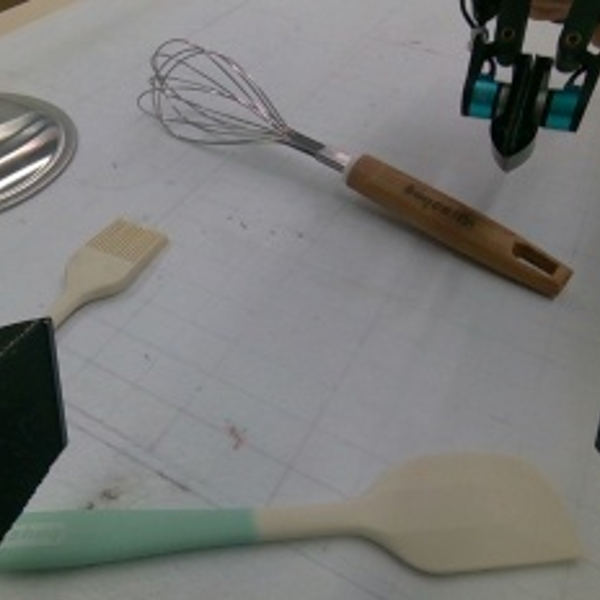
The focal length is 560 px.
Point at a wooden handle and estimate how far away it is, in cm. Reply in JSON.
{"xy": [440, 215], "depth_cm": 27.7}
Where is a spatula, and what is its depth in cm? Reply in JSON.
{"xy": [107, 265], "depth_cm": 26.5}
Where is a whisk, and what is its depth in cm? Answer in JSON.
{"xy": [208, 102], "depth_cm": 38.5}
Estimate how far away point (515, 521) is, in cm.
19.0
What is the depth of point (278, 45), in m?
0.451
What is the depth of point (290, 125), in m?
0.367
